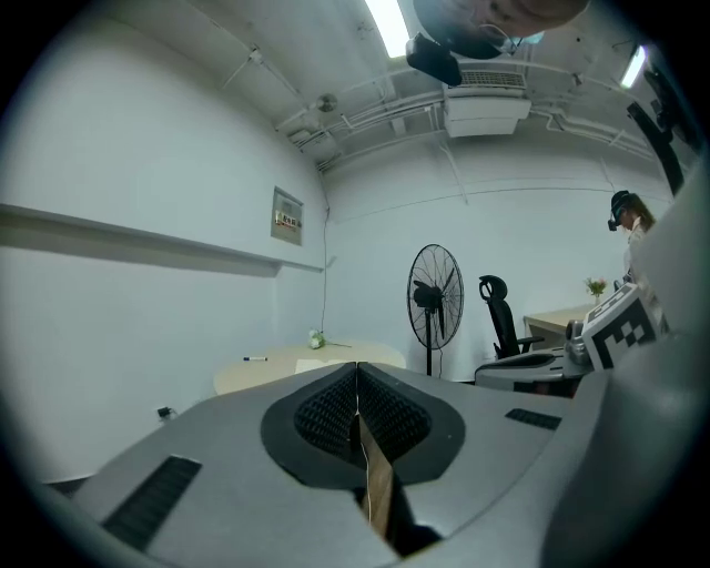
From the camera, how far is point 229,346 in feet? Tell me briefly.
About 3.7 ft from the camera.

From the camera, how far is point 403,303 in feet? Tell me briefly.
About 6.2 ft from the camera.

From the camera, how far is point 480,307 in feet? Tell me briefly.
About 5.1 ft from the camera.

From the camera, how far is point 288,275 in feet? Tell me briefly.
About 5.6 ft from the camera.

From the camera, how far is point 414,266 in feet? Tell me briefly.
About 3.5 ft from the camera.

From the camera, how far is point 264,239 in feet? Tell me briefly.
About 4.5 ft from the camera.

